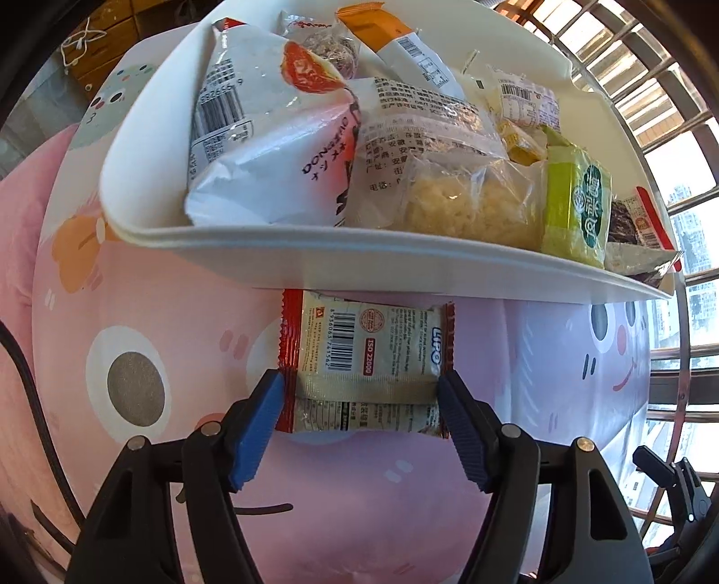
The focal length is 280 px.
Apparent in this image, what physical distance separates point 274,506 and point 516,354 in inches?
6.15

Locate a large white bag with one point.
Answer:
[265,148]

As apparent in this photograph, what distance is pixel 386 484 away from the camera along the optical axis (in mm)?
118

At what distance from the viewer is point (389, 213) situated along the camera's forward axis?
95 millimetres

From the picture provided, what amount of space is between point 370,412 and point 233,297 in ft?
0.262

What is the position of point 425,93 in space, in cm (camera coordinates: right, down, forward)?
(3.2, -10.1, 10.2)

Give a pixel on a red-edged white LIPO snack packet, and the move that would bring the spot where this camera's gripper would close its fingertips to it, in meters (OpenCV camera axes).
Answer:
[366,354], offset (0.004, -0.013, -0.013)

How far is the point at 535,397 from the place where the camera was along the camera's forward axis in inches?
5.63

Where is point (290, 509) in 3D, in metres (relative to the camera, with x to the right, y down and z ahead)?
(-0.033, 0.101, 0.106)

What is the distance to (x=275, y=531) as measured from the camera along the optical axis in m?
0.102

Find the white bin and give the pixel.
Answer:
(359, 265)

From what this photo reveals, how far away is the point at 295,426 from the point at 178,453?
57 mm

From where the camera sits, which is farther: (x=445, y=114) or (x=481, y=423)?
(x=445, y=114)

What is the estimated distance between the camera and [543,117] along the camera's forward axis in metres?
0.141

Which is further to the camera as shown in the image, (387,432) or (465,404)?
(387,432)

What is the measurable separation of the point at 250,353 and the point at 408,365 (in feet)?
0.229

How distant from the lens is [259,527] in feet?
0.331

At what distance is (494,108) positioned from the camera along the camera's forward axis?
5.91 inches

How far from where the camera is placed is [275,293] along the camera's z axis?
0.122 meters

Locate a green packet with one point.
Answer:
[577,208]
